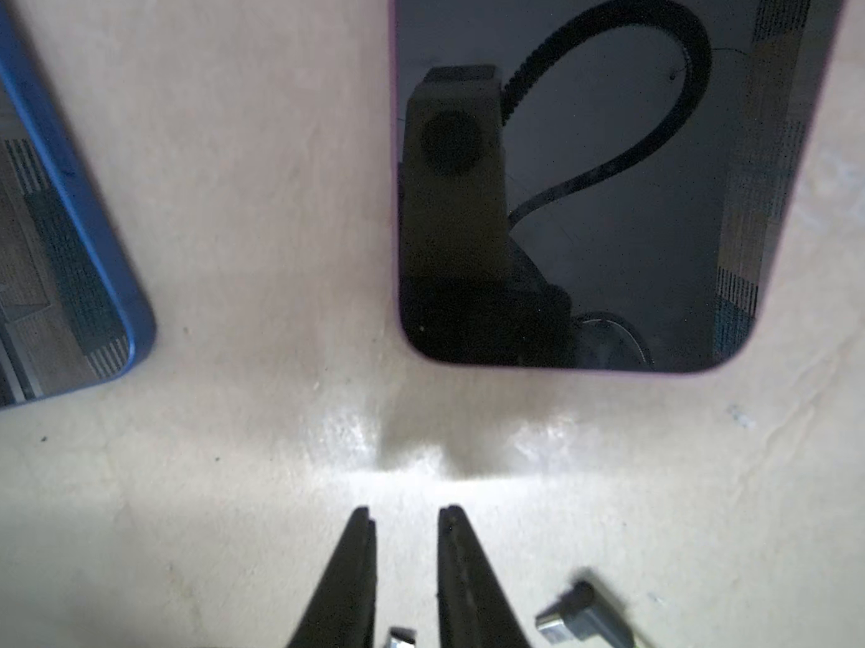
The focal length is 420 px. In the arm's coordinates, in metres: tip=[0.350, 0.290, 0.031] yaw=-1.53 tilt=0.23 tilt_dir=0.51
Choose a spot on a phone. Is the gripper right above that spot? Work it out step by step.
Phone: at (611, 64)
Spot straight below the gripper: (416, 487)
Error right in the image: about 0.036 m
Error up in the image: about 0.093 m
Image right, in the arm's axes = (cos(yaw), sin(yaw)) = (cos(-1.53), sin(-1.53)) = (0.041, -0.999)
Image up, in the arm's axes = (-sin(yaw), cos(yaw)) = (0.999, 0.041)
Move = error right * image right + error up * image up = 0.036 * (0.041, -0.999) + 0.093 * (0.999, 0.041) = (0.094, -0.032) m
New position = tip + move = (0.350, 0.290) + (0.094, -0.032) = (0.444, 0.258) m
Length of the move = sqrt(0.094^2 + (-0.032)^2) = 0.099 m
Lined up (within 0.02 m)? 0.099 >= 0.02, so no
